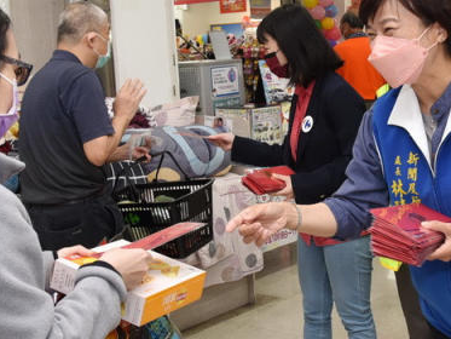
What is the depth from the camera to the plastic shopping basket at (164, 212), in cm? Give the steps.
Edges: (116, 204), (213, 204)
Real size across the line of sight ≈ 32.8 cm
Size in the image = 213 − 116 = 97 px
Focal length ≈ 830 px
Depth = focal length × real size ÷ size in the image = 830 × 32.8 ÷ 97 = 280.7 cm
